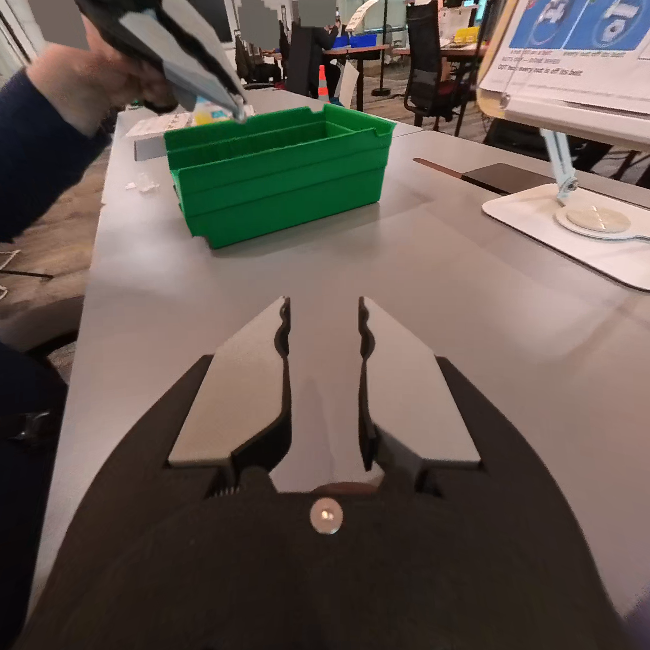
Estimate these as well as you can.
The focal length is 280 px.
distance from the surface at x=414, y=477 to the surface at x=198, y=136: 55.1 centimetres
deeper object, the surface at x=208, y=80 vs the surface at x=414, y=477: The surface at x=208, y=80
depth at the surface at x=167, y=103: 30.7 centimetres
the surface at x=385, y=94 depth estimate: 482.9 centimetres
